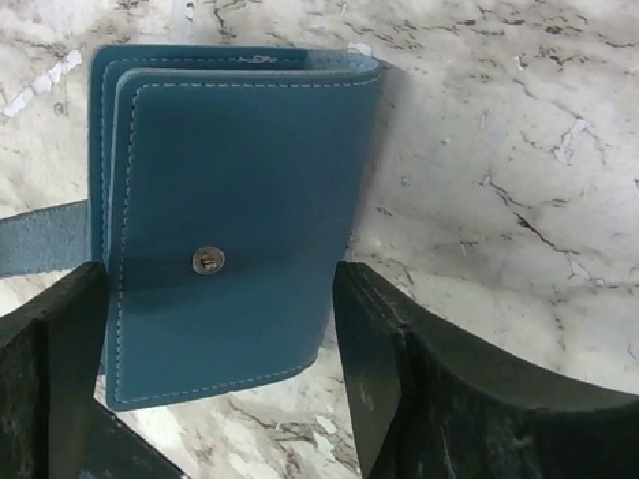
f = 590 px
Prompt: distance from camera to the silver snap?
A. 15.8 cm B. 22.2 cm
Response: A. 15.8 cm

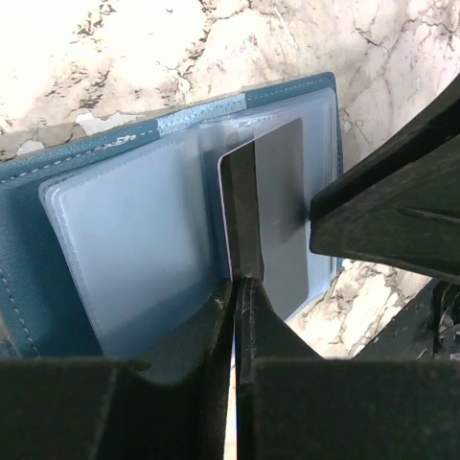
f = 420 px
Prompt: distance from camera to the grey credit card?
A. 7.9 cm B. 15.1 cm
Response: B. 15.1 cm

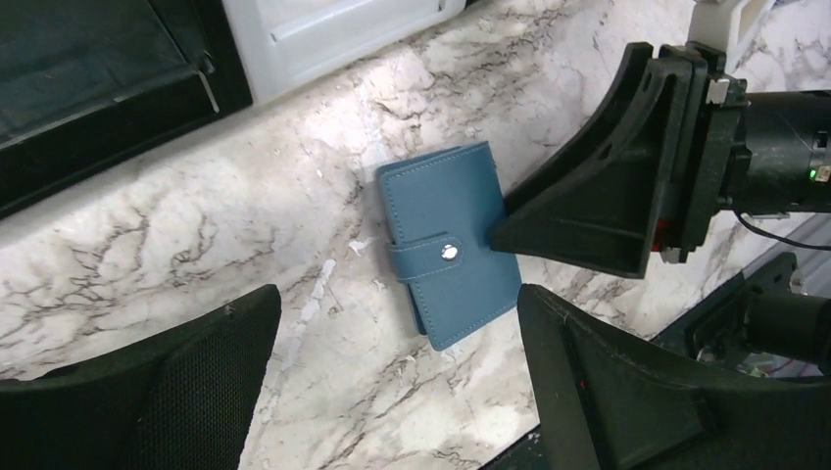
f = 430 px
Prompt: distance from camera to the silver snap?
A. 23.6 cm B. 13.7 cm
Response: A. 23.6 cm

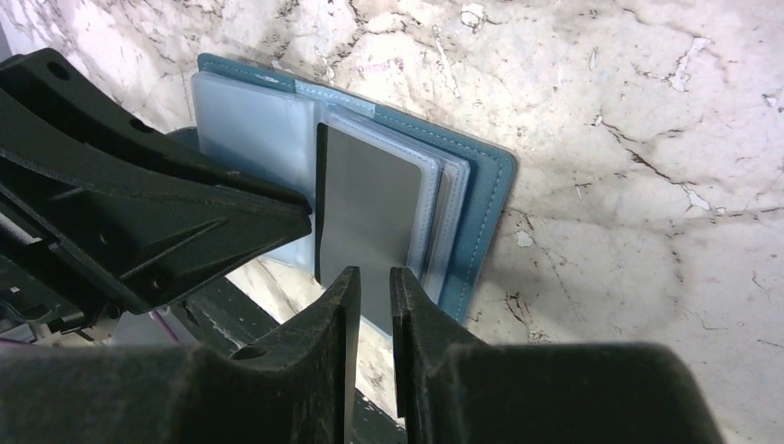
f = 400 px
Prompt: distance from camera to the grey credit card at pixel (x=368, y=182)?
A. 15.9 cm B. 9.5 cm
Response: A. 15.9 cm

